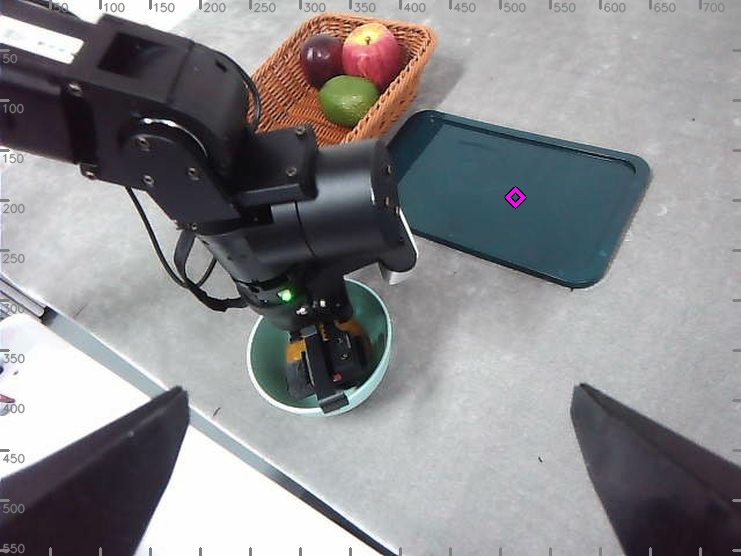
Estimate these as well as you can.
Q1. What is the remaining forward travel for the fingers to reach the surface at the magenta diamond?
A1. 16.1 in.

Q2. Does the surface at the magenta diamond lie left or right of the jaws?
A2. Right.

